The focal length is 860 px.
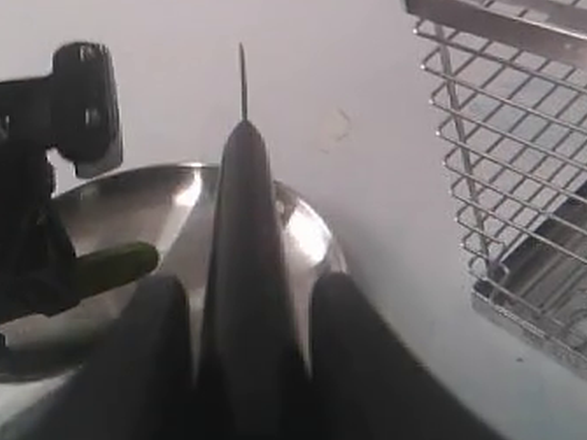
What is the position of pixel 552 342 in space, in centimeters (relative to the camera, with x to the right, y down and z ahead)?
(13.2, 6.1, 46.9)

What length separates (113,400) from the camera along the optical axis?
8.4 cm

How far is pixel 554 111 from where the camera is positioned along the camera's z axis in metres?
0.608

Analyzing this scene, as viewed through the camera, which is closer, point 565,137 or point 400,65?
point 565,137

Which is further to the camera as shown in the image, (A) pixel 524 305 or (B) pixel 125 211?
(B) pixel 125 211

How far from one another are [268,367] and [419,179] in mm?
484

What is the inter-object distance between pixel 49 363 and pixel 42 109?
6.47 inches

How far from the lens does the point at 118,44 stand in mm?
786

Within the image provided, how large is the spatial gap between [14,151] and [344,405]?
36.2cm

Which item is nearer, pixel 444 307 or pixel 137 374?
pixel 137 374

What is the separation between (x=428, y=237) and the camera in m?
0.543

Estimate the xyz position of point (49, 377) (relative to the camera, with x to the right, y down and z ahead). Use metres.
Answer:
(-0.140, 0.090, 0.504)

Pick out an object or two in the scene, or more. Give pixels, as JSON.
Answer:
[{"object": "slim black knife", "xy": [246, 258]}]

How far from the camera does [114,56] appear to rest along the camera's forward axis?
769 millimetres

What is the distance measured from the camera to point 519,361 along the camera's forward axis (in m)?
0.468

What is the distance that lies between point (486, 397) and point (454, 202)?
0.472 feet

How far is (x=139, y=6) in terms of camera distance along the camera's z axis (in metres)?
0.835

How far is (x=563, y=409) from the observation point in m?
0.446
